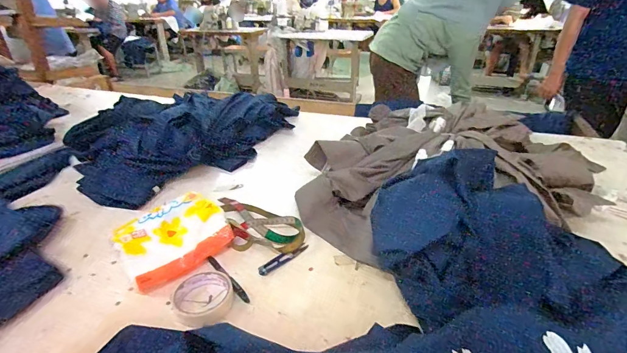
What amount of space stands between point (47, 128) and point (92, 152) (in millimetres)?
516

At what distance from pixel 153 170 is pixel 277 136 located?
39.6cm

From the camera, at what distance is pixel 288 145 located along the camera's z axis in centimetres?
107.2

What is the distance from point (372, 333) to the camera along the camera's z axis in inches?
17.89

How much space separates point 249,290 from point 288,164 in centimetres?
47.8

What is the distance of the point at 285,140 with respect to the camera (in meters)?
1.102

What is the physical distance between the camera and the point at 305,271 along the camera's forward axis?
1.924 feet

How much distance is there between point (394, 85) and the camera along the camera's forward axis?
176.4cm

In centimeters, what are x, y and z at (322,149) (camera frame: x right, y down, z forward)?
(2.0, -6.1, 77.8)

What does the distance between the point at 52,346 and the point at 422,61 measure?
5.478ft

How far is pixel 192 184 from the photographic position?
2.697 ft

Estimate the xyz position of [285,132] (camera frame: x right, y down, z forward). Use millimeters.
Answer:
(-94, -145, 1145)

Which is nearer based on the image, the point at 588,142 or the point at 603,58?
the point at 588,142

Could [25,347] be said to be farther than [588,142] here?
No

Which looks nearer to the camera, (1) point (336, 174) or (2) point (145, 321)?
(2) point (145, 321)

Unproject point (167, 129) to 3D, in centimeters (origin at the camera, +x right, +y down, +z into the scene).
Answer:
(-38.2, -12.4, 90.1)

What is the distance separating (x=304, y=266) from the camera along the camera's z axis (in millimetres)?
595

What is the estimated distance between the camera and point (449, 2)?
1528 mm

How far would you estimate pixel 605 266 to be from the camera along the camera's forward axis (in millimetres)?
490

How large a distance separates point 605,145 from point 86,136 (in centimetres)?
144.2

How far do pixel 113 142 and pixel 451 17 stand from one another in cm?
146.9

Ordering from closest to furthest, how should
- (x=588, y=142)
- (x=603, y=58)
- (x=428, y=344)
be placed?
(x=428, y=344)
(x=588, y=142)
(x=603, y=58)

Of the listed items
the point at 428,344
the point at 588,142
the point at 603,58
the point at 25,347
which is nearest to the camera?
the point at 428,344
